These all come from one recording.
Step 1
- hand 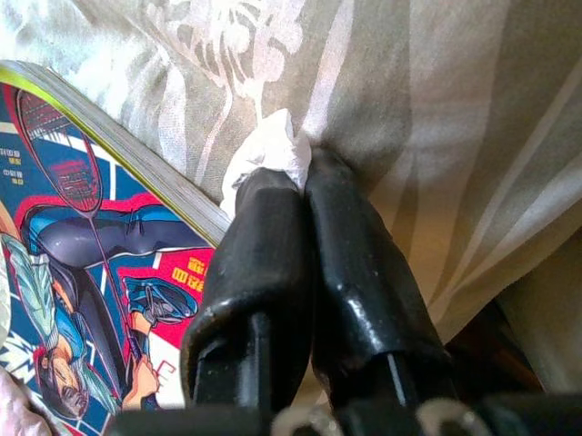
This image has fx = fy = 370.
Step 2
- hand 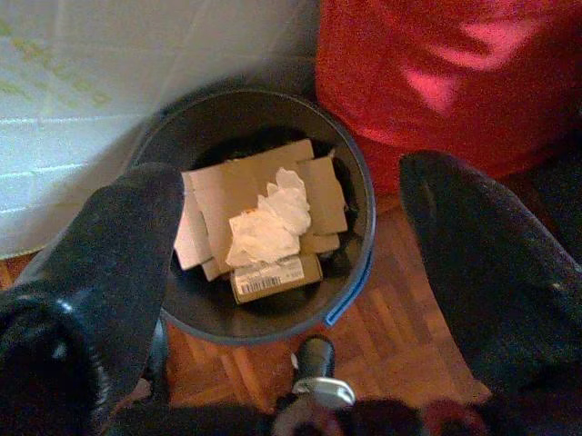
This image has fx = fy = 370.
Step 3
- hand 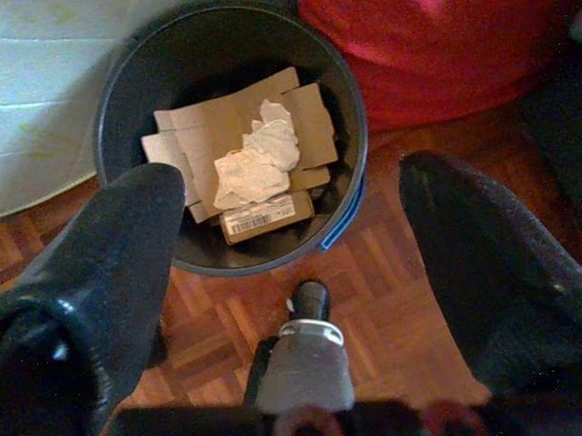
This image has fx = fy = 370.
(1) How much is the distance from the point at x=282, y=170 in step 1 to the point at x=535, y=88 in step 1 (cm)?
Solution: ~5.6 cm
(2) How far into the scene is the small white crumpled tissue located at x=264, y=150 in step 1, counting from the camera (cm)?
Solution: ~9.3 cm
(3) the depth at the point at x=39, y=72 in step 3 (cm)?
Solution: ~36.0 cm
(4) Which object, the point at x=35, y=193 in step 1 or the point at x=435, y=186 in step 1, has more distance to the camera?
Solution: the point at x=35, y=193 in step 1
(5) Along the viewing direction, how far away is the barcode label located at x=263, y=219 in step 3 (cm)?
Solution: ~49.0 cm
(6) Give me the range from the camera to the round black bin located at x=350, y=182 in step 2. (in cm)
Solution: ~43.3 cm
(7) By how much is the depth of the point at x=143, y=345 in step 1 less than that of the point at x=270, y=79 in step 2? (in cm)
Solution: 30.8 cm
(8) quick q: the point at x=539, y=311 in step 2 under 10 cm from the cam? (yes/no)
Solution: yes
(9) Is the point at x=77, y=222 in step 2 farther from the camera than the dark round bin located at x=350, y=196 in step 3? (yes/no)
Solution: no
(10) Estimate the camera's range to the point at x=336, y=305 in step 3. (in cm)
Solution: ~65.9 cm
